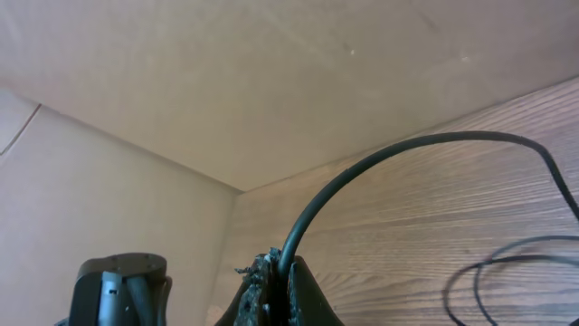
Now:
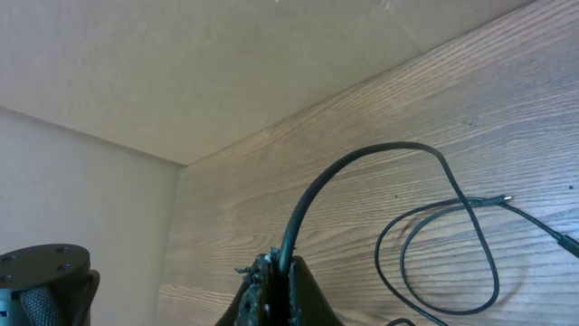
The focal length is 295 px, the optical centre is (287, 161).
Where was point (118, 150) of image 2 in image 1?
[185, 173]
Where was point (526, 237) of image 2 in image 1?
out of view
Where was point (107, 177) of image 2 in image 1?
[173, 197]
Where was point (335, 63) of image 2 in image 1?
[403, 109]
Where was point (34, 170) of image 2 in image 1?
[117, 186]
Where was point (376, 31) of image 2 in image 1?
[451, 81]
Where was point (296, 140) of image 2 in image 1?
[357, 180]
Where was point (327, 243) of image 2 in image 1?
[385, 290]
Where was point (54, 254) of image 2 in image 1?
moved
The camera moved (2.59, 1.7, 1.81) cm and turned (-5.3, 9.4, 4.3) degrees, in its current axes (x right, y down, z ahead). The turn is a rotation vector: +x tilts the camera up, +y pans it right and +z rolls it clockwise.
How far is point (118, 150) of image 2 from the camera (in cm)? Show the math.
In image 1: (185, 173)
Lens distortion: small
Corrected for the turn = (185, 173) rotated by (5.3, -9.4, -4.3) degrees = (127, 156)
Disparity in x = 127 - 118 = 9 px, too small to triangulate
Estimated depth ≈ 93.3 cm
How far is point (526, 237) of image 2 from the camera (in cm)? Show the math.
In image 1: out of view, so can't triangulate
Estimated depth ≈ 30.5 cm
